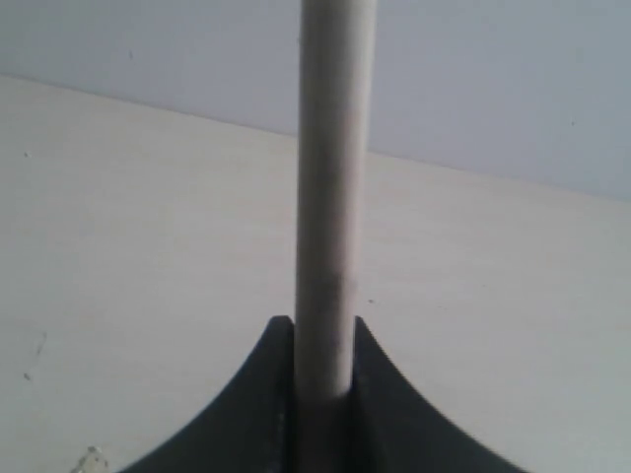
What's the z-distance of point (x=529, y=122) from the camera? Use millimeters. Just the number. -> 527
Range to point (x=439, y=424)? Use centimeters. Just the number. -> 7.4
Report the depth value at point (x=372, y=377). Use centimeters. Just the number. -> 8.8
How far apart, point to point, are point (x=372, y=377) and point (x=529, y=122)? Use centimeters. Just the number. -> 50.9
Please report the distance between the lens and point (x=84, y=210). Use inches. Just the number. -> 12.7
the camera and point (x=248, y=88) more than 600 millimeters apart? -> No.
